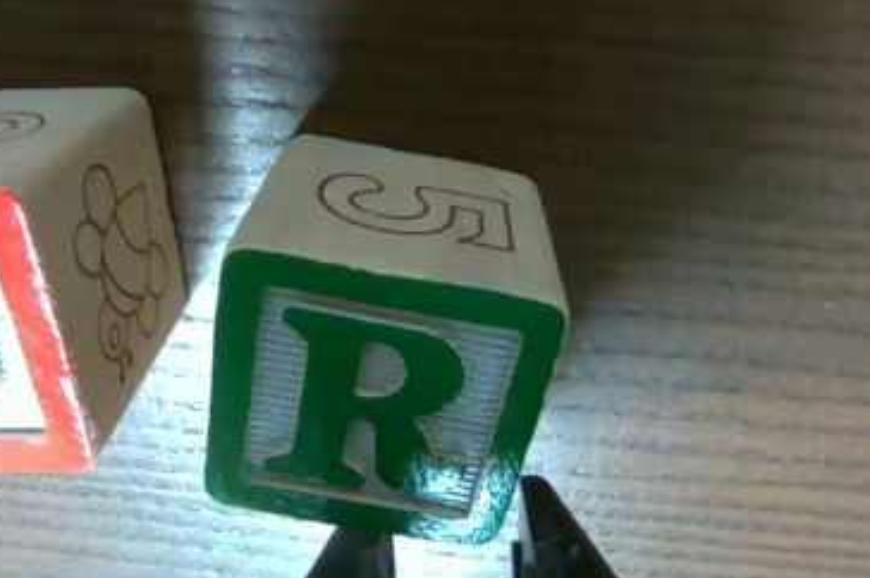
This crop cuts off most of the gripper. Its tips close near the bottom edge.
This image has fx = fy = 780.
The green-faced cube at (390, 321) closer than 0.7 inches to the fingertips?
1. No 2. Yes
1
